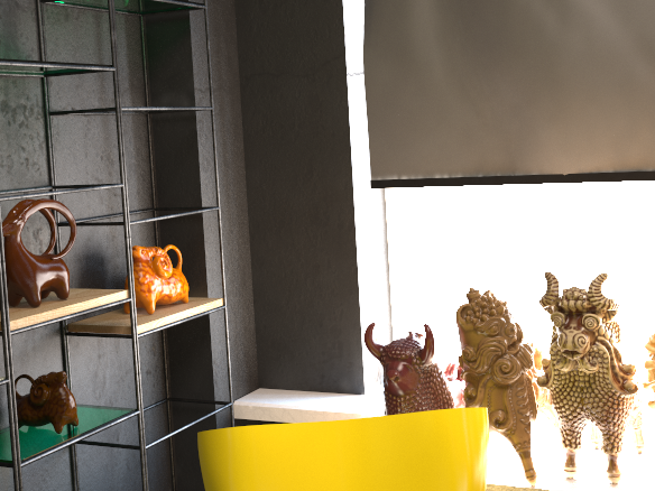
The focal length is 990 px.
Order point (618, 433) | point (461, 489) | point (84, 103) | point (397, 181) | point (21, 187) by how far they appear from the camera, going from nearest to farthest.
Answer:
1. point (461, 489)
2. point (618, 433)
3. point (21, 187)
4. point (84, 103)
5. point (397, 181)

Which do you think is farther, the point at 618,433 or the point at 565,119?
the point at 565,119

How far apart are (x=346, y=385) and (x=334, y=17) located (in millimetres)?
1313

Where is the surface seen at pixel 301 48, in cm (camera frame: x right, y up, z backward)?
(-9, 70, -352)

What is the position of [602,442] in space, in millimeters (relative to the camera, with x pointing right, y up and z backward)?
(732, -523, -2636)

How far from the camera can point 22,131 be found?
293 centimetres

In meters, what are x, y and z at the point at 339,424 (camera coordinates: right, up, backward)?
(0.03, -0.39, -2.21)

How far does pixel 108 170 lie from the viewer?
129 inches

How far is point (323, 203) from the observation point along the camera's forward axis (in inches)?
140

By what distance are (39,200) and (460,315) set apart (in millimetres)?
1185

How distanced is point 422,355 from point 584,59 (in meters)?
1.09

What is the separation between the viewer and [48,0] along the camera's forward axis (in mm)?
2961

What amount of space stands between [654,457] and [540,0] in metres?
1.43

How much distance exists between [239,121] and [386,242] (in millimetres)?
713

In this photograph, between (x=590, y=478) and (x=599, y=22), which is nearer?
(x=590, y=478)

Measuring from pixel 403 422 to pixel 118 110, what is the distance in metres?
1.30

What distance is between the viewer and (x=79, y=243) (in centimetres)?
315

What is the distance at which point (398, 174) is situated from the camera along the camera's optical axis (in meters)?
3.42

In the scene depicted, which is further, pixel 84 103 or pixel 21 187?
pixel 84 103

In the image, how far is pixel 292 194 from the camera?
3606 mm

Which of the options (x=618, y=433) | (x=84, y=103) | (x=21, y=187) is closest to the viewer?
(x=618, y=433)

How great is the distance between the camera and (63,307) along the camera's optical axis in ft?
8.87

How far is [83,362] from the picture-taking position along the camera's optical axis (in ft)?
10.4
